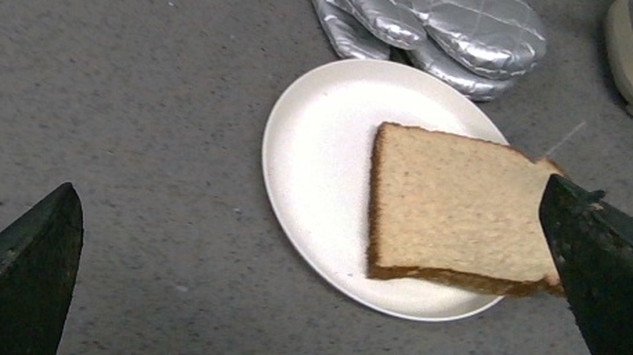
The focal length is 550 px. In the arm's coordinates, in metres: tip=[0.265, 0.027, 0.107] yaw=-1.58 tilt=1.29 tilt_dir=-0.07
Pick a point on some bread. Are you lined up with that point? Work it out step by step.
Bread: at (455, 199)
Going straight down, the gripper lands: below the image
Error right in the image ~ 0.168 m
Error up in the image ~ 0.141 m
Image right, in the arm's axes = (cos(yaw), sin(yaw)) = (cos(-1.58), sin(-1.58)) = (-0.009, -1.000)
Image up, in the arm's axes = (-sin(yaw), cos(yaw)) = (1.000, -0.009)
Move = error right * image right + error up * image up = 0.168 * (-0.009, -1.000) + 0.141 * (1.000, -0.009) = (0.139, -0.169) m
Target = tip + move = (0.265, 0.027) + (0.139, -0.169) = (0.404, -0.142) m
Distance to move = sqrt(0.139**2 + (-0.169)**2) = 0.219 m
Lined up (within 0.02 m)? 0.219 >= 0.02, so no
